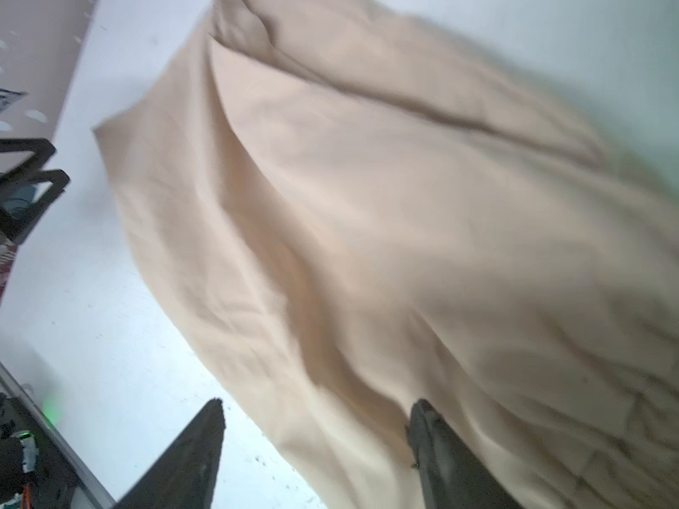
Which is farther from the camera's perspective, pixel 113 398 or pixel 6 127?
pixel 6 127

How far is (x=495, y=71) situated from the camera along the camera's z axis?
0.189m

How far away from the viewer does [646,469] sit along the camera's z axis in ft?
0.455

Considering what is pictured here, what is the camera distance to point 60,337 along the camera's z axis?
34.9 centimetres

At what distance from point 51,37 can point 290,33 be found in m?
0.567

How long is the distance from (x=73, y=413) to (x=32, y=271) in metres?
0.250

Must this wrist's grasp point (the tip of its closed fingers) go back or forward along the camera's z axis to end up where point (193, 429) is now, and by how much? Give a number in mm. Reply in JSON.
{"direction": "back", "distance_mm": 20}

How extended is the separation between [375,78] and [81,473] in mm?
465

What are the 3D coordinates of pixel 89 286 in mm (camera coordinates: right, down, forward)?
(-321, 39, 340)

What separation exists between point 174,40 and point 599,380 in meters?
0.502

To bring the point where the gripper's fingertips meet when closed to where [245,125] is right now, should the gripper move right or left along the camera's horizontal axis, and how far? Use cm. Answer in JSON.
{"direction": "left", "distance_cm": 6.9}

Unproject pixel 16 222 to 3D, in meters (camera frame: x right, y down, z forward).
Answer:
(-0.310, -0.029, 0.248)

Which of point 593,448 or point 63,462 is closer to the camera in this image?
point 593,448

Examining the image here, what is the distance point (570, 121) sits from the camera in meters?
0.170

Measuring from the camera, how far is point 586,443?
0.146 metres

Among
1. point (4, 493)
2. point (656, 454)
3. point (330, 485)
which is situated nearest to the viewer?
point (656, 454)

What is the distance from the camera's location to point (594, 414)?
0.148m

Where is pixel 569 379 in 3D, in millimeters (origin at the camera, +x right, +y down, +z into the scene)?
(114, 59, 154)

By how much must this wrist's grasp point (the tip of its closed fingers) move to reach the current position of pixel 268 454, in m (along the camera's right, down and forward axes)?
(-0.044, 0.089, 0.114)

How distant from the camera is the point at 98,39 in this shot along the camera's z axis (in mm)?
450

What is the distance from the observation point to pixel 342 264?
0.185 meters

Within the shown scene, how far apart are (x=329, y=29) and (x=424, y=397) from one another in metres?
0.276

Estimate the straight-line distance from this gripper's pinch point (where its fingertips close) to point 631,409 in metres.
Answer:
0.151

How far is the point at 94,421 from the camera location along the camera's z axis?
294mm

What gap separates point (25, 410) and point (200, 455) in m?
0.491

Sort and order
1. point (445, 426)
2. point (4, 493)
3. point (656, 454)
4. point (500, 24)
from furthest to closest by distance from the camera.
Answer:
point (4, 493)
point (500, 24)
point (656, 454)
point (445, 426)

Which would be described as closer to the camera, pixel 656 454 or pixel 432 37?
pixel 656 454
